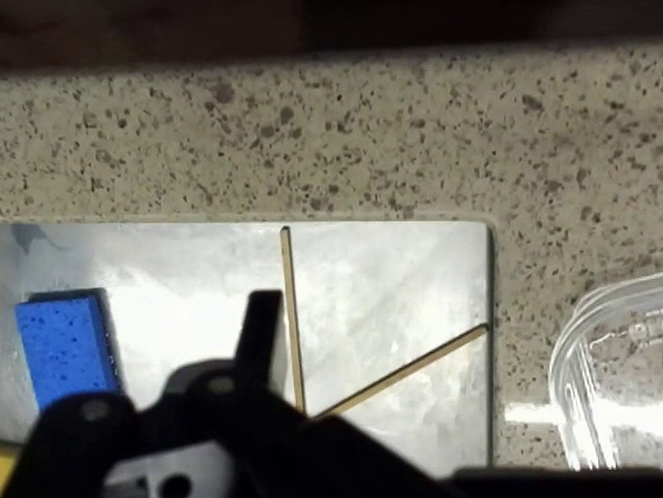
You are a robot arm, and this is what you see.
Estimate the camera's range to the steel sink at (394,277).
approx. 55.8 cm
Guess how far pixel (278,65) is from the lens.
approx. 38.5 cm
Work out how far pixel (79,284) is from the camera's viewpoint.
approx. 62.4 cm
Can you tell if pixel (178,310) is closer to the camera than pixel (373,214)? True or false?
false
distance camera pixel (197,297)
approx. 60.1 cm
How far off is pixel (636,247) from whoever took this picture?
approx. 36.6 cm
